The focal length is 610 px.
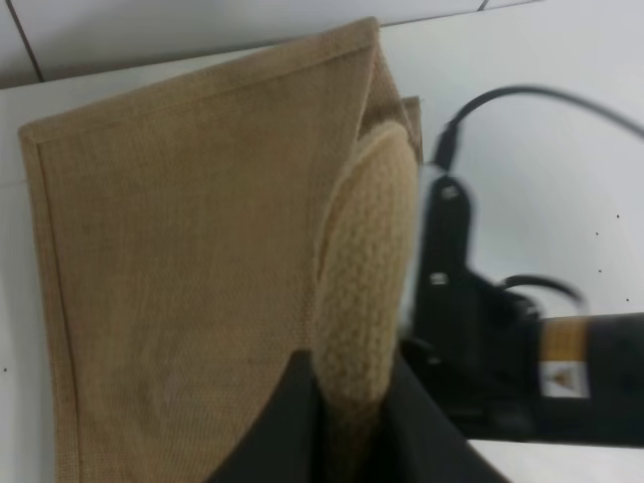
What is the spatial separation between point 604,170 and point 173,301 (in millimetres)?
348

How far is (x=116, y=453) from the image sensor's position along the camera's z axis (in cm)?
39.5

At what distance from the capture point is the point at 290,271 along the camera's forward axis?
0.381m

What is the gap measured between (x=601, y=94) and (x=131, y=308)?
0.401 metres

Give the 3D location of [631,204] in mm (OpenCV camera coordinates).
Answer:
(247, -26, 491)

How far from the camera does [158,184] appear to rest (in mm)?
427

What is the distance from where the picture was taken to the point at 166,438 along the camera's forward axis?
0.379 m

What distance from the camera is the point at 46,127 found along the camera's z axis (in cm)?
45.3

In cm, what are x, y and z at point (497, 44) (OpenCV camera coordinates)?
(14.3, -15.6, 49.9)

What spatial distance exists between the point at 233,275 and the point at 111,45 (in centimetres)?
21.3

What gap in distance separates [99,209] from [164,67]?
13.5 centimetres

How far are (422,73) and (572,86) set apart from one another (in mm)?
125

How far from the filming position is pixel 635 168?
497 mm

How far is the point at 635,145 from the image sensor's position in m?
0.500

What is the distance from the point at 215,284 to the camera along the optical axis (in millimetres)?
388

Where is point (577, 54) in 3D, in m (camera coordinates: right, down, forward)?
(0.209, -0.149, 0.506)

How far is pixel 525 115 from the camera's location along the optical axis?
1.613 feet

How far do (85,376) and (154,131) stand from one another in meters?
0.174
